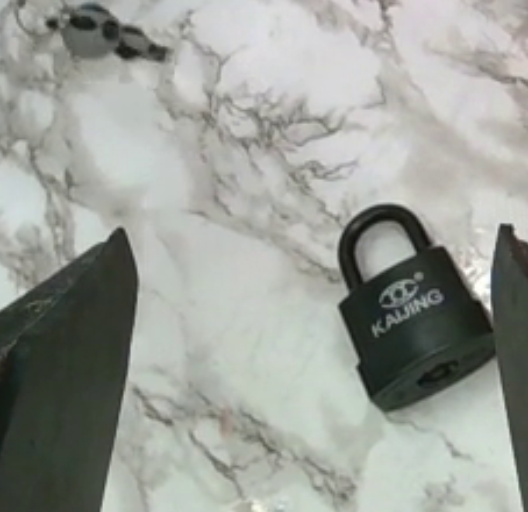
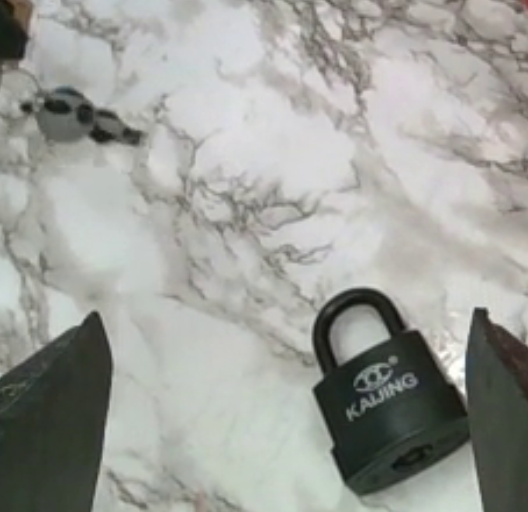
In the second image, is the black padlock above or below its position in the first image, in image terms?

below

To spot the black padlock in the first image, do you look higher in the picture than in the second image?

yes

